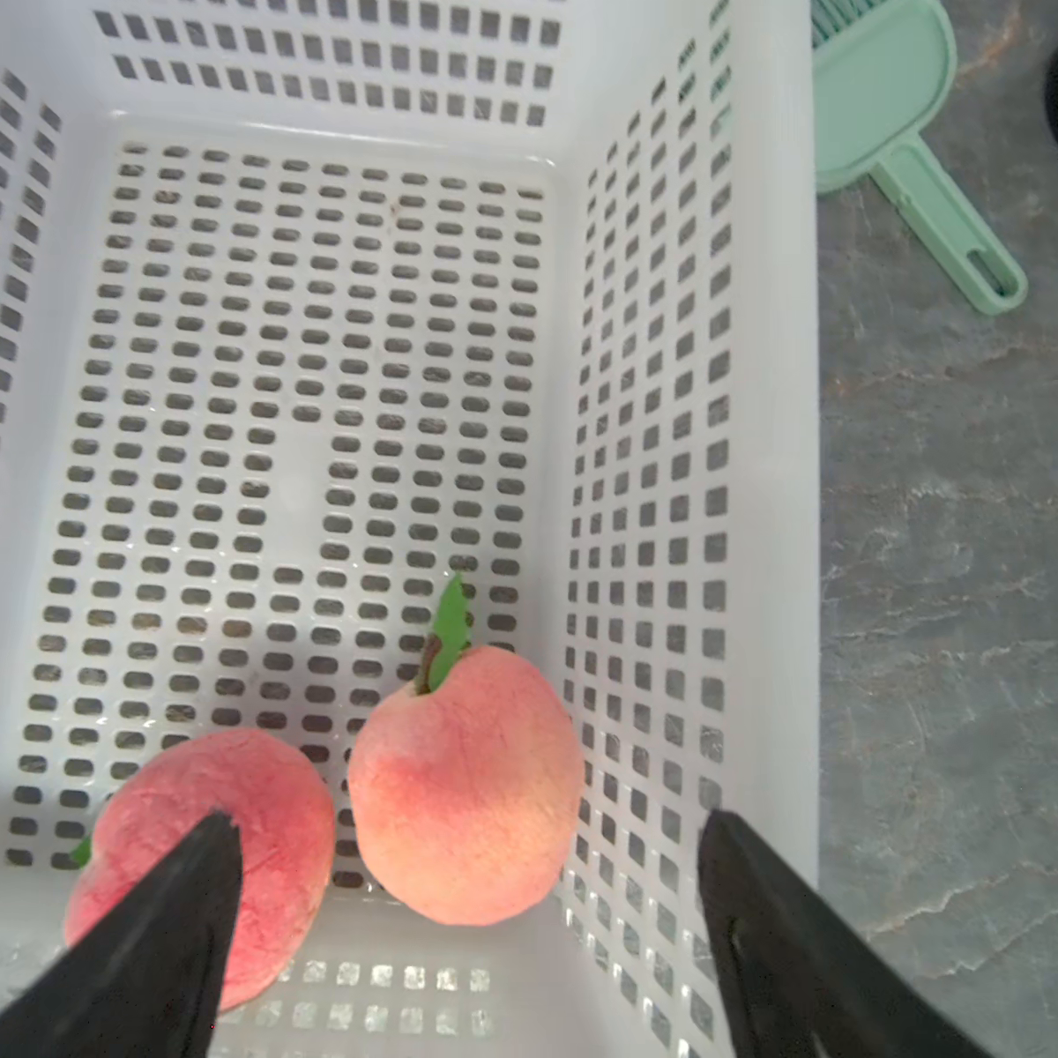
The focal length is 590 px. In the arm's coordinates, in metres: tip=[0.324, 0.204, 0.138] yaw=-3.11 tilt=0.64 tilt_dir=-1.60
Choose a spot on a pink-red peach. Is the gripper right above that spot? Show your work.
Pink-red peach: pixel (465, 758)
Where the gripper would land: (459, 767)
Error right in the image ≈ 0.001 m
Error up in the image ≈ 0.002 m
Image right, in the arm's axes = (cos(yaw), sin(yaw)) = (cos(-3.11), sin(-3.11)) = (-1.000, -0.032)
Image up, in the arm's axes = (-sin(yaw), cos(yaw)) = (0.032, -1.000)
Move = error right * image right + error up * image up = 0.001 * (-1.000, -0.032) + 0.002 * (0.032, -1.000) = (-0.001, -0.002) m
Goal = tip + move = (0.324, 0.204) + (-0.001, -0.002) = (0.323, 0.202) m
Distance to move = sqrt((-0.001)^2 + (-0.002)^2) = 0.002 m
Lined up (within 0.02 m)? 0.002 < 0.02, so yes
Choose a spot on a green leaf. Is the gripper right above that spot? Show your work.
Green leaf: pixel (447, 641)
Where the gripper would land: (459, 767)
Error right in the image ≈ -0.003 m
Error up in the image ≈ 0.029 m
Image right, in the arm's axes = (cos(yaw), sin(yaw)) = (cos(-3.11), sin(-3.11)) = (-1.000, -0.032)
Image up, in the arm's axes = (-sin(yaw), cos(yaw)) = (0.032, -1.000)
Move = error right * image right + error up * image up = -0.003 * (-1.000, -0.032) + 0.029 * (0.032, -1.000) = (0.004, -0.029) m
Goal = tip + move = (0.324, 0.204) + (0.004, -0.029) = (0.328, 0.175) m
Distance to move = sqrt(0.004^2 + (-0.029)^2) = 0.029 m
Lined up (within 0.02 m)? 0.029 >= 0.02, so no
